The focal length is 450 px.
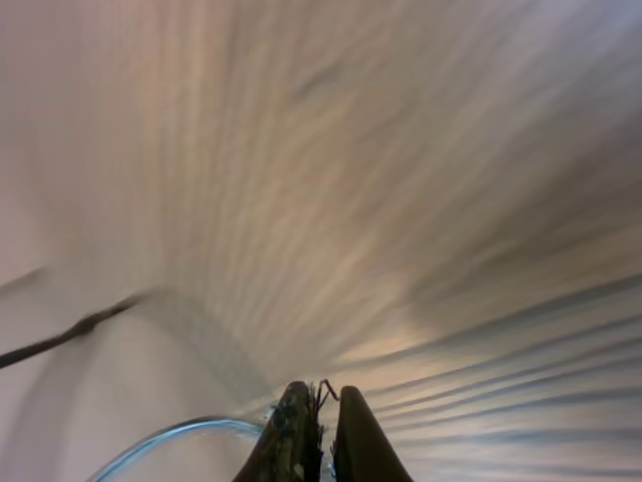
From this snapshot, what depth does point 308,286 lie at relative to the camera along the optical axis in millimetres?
154

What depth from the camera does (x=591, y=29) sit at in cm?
6.3

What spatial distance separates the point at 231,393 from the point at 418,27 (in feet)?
0.82

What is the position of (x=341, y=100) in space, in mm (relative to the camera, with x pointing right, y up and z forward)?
(5, 32, 104)

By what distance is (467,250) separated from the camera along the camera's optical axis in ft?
0.32

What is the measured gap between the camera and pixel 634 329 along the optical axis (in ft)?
0.26

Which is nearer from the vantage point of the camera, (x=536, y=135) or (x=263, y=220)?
(x=536, y=135)

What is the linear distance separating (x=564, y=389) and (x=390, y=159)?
0.06 meters

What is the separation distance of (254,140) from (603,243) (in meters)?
0.10

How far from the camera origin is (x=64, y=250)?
0.47 meters

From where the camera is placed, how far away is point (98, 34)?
0.18 meters

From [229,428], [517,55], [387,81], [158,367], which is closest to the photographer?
[517,55]

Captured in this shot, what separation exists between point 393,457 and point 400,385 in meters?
0.08

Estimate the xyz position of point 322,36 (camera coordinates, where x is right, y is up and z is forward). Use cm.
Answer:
(0.0, 4.5, 9.9)

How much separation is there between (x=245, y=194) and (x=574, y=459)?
120 millimetres

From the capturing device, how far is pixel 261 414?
25.9cm

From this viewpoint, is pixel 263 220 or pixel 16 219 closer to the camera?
pixel 263 220

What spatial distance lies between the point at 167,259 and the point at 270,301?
0.09 m

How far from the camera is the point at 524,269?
9.0cm

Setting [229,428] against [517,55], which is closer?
[517,55]

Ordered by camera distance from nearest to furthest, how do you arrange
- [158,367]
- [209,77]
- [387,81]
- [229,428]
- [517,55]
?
1. [517,55]
2. [387,81]
3. [209,77]
4. [229,428]
5. [158,367]

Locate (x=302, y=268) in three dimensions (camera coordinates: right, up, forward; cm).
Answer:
(-0.6, -0.9, 15.1)

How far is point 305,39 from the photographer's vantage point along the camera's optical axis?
0.10m
